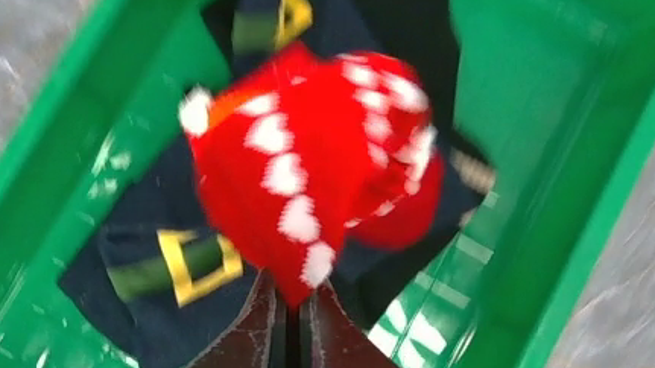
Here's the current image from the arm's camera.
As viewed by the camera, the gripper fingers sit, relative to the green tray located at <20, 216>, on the right.
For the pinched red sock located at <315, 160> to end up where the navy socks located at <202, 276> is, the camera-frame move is 5 centimetres left, 4 centimetres down and 14 centimetres forward.
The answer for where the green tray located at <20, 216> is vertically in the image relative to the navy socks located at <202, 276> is up.
